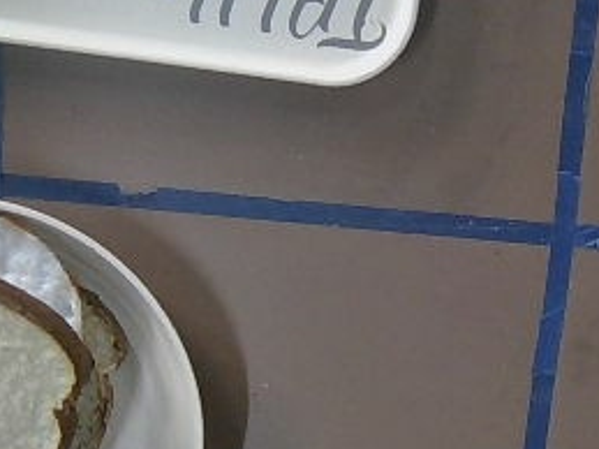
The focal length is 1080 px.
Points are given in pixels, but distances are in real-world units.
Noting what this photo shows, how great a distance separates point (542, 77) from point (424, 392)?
14.4 centimetres

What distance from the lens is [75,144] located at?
0.472m

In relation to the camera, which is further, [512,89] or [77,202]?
[77,202]

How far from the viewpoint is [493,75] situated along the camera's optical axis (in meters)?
0.445

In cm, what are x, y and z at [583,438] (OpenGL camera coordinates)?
(12.4, -9.4, -45.7)

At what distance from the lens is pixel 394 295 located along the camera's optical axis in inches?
18.16

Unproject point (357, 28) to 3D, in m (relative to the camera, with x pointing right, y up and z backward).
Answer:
(0.024, 0.080, -0.449)

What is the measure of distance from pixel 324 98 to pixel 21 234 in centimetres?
13.5

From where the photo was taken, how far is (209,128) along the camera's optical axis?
464mm

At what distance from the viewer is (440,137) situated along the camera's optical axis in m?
0.451

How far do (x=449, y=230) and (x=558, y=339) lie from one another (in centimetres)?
6.7

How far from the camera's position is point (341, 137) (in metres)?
0.457

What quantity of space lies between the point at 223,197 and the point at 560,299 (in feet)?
0.494

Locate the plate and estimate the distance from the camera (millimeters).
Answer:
(158, 445), 473 millimeters

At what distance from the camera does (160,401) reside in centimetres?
47.2

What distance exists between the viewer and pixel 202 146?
1.525ft
